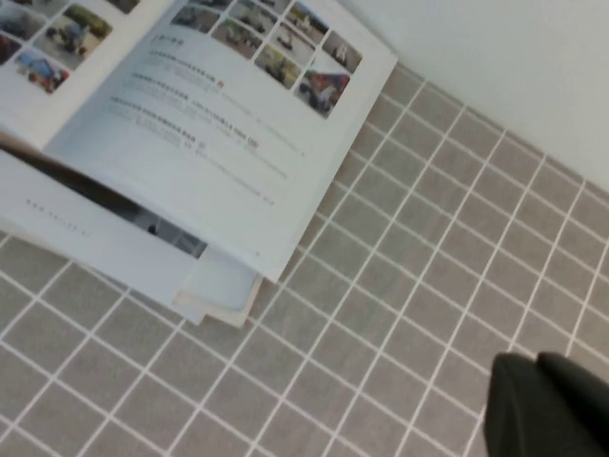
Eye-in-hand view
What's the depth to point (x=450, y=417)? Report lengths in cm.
46.9

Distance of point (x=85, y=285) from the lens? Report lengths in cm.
44.1

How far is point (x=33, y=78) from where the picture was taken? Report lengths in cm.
45.8

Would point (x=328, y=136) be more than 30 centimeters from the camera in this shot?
Yes

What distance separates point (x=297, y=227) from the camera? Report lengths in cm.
49.4

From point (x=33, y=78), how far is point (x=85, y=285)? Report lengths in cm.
16.9

